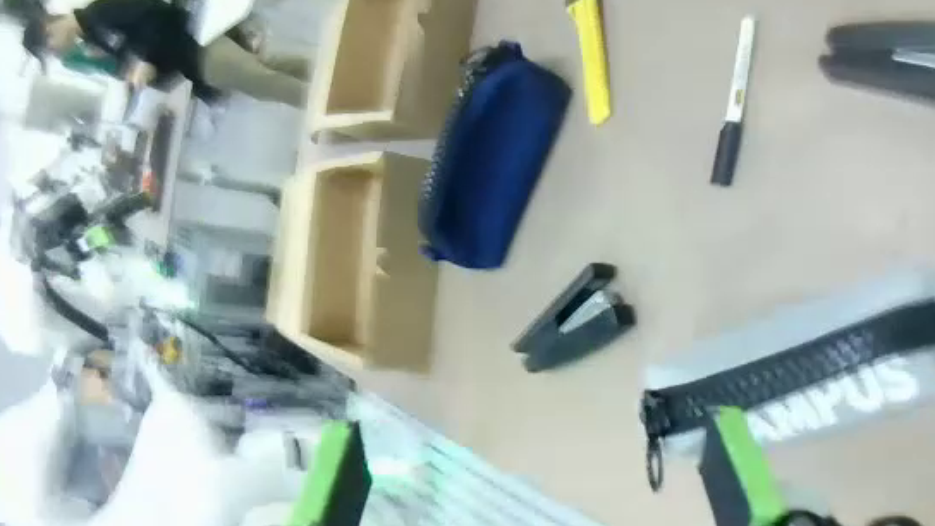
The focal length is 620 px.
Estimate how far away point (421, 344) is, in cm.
69.8
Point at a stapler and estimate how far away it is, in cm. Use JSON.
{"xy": [590, 315], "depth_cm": 51.1}
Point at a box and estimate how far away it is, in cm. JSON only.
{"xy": [353, 281], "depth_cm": 83.3}
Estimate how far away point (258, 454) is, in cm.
84.2
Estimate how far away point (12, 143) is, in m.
3.77
